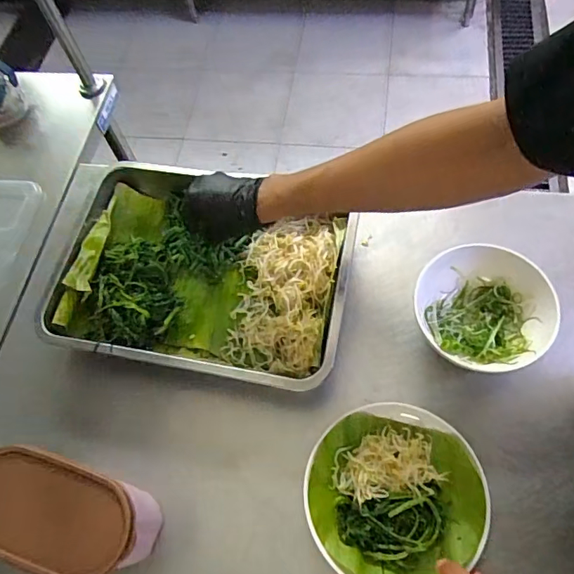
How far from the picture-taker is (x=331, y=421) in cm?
58.7

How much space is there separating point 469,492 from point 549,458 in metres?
0.104

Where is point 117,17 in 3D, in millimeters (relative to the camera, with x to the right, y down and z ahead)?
(-716, -1138, 2037)

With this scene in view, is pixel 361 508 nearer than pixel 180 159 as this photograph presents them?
Yes

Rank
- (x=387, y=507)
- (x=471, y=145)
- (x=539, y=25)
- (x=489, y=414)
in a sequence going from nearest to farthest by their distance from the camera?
1. (x=471, y=145)
2. (x=387, y=507)
3. (x=489, y=414)
4. (x=539, y=25)

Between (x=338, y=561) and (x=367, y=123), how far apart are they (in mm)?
1736

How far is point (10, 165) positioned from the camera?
861 mm

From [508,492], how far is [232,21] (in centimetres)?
218.1

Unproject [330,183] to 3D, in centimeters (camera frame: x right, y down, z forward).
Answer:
(4.6, -11.0, 51.4)

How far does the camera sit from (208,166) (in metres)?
1.927

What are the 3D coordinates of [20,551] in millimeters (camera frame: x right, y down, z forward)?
(-247, 245, 445)

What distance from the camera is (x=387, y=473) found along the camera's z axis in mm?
540

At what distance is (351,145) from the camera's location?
1971 mm

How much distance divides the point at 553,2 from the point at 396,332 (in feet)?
7.576

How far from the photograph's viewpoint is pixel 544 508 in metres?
0.528

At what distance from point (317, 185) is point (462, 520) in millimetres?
393

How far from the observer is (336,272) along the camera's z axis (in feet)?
2.068

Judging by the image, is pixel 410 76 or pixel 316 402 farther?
pixel 410 76

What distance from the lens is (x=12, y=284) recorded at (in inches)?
28.85

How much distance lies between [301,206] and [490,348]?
28.9cm

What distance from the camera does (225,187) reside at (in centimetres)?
58.0

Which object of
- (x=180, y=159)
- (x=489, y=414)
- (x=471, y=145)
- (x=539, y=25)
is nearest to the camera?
(x=471, y=145)

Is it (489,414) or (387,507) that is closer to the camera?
(387,507)
